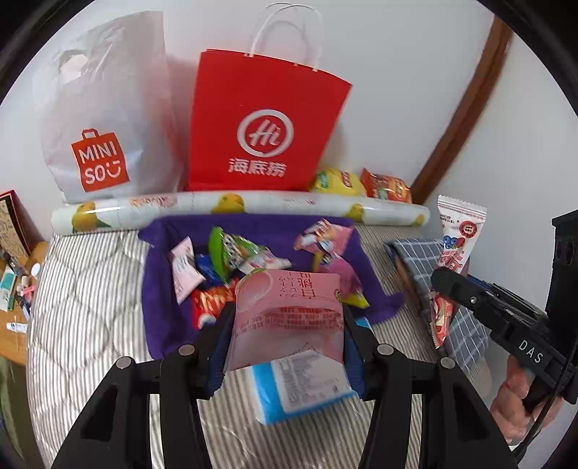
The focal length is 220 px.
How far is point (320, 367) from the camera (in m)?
0.207
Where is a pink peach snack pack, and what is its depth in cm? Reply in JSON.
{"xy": [288, 313], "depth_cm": 8.9}
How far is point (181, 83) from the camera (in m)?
0.274
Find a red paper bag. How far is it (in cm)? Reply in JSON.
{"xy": [266, 114], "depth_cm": 27.4}
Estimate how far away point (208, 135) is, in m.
0.278
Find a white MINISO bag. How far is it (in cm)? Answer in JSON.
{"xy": [125, 119], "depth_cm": 18.7}
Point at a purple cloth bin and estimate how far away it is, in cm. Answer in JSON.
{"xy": [169, 329], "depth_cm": 21.0}
